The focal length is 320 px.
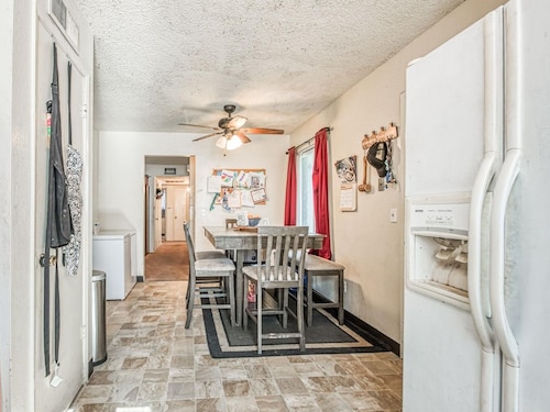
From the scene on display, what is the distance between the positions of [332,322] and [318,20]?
2702mm

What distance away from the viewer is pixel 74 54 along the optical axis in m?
1.75

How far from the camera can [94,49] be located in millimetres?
2299

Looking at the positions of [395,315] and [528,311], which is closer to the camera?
[528,311]

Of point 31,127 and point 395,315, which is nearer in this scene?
point 31,127

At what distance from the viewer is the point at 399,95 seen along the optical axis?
2.60 metres

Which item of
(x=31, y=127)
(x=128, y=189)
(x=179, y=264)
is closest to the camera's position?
(x=31, y=127)

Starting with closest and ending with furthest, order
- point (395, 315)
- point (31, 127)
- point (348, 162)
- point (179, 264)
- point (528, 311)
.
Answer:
point (528, 311) < point (31, 127) < point (395, 315) < point (348, 162) < point (179, 264)

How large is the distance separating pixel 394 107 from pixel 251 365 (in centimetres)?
226

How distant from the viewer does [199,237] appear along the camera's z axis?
519 centimetres

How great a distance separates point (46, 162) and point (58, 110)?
0.88 feet

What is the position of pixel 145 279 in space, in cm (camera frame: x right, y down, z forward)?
(-206, 117, 497)

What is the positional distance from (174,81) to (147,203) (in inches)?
192

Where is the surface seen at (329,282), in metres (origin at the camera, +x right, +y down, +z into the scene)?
(0.62, 0.90, 3.92)

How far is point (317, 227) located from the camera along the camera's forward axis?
400 centimetres

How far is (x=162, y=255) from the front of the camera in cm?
755

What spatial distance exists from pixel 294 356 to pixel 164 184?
901cm

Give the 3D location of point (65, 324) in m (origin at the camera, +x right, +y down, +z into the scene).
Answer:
(-1.13, 0.64, 1.66)

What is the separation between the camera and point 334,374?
7.57 feet

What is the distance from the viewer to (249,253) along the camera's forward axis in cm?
425

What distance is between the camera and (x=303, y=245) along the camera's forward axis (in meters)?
2.71

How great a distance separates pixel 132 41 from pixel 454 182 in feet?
7.50

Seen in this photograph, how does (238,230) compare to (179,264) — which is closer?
(238,230)
